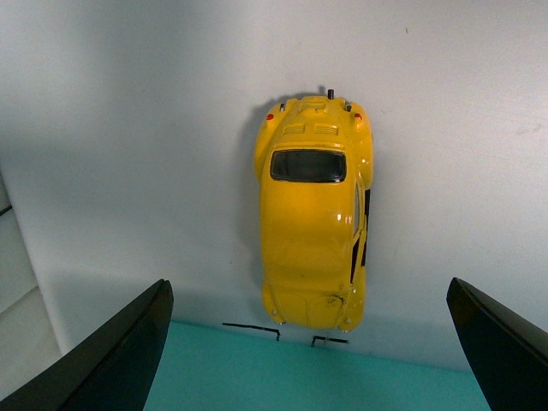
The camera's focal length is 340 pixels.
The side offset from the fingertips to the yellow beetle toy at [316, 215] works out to 5 mm to the right.
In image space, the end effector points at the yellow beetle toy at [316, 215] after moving up.
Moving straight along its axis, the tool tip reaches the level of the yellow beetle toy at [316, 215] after 18 mm.
